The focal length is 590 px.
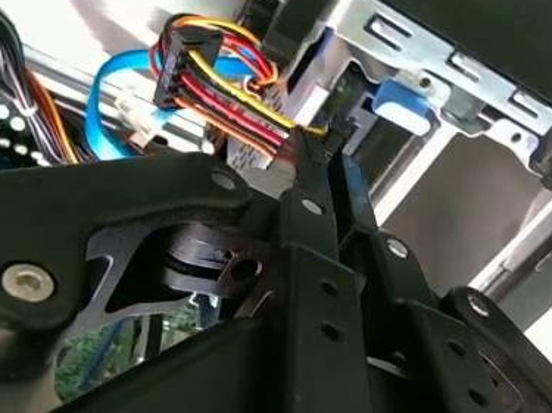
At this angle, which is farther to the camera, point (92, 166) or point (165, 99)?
point (165, 99)

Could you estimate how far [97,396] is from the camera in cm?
6.9

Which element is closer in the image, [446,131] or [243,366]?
[243,366]

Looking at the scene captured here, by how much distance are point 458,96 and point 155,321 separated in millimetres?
245

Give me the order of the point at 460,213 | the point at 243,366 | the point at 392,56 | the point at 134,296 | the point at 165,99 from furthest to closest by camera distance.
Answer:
1. the point at 460,213
2. the point at 165,99
3. the point at 392,56
4. the point at 134,296
5. the point at 243,366

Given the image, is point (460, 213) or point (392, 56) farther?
point (460, 213)

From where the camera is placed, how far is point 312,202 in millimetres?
132

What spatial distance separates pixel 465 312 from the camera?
117mm

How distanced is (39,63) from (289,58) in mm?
216

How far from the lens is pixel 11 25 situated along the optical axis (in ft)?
0.79

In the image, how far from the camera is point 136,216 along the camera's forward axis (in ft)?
0.31

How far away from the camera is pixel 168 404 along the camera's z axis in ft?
0.23

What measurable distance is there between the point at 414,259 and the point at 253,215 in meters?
0.04

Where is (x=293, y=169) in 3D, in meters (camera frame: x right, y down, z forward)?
(0.004, -0.009, 0.148)

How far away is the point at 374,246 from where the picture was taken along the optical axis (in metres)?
0.13

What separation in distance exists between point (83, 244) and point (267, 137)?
91 millimetres

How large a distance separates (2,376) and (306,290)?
44 mm

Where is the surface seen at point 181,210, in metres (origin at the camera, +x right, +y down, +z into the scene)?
(-0.017, 0.001, 0.104)

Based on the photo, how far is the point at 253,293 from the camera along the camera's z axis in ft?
0.35

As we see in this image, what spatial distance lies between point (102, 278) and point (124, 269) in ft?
0.05

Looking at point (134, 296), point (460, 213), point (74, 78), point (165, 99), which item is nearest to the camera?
point (134, 296)

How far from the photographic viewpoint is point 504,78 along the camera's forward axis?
152 millimetres

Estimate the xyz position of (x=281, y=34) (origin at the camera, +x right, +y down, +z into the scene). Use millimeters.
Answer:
(1, -42, 142)
